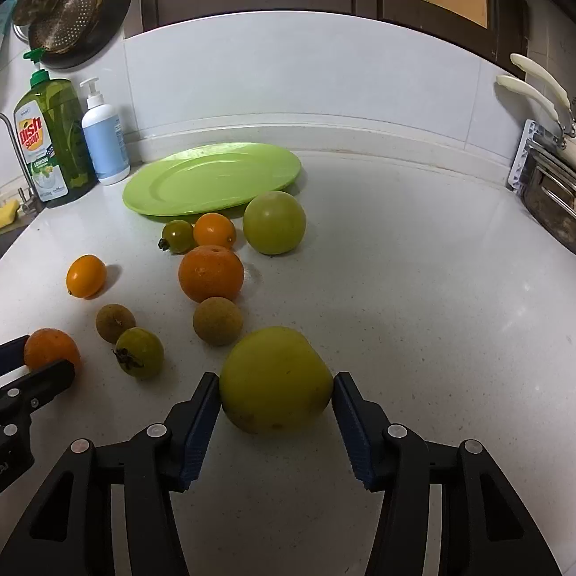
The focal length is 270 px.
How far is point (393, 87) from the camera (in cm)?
30.1
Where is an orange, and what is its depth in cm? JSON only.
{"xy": [209, 270], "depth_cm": 16.0}
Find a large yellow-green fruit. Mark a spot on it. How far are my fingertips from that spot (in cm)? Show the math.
Where the fingertips would meet: pixel (278, 380), depth ≈ 12.9 cm
Large yellow-green fruit: pixel (276, 384), depth ≈ 9.9 cm
Ahead = object depth − fingertip depth = 9.9 − 12.9 = -3.0 cm
Right of the fingertips ≈ -0.1 cm
Down from the fingertips ≈ -0.7 cm
Distance = √(ahead² + right² + down²) = √((-3.0)² + (-0.1)² + (-0.7)²) = 3.1 cm
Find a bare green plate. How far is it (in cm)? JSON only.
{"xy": [214, 177], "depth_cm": 31.4}
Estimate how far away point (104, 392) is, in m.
0.139
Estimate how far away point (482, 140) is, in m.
0.333
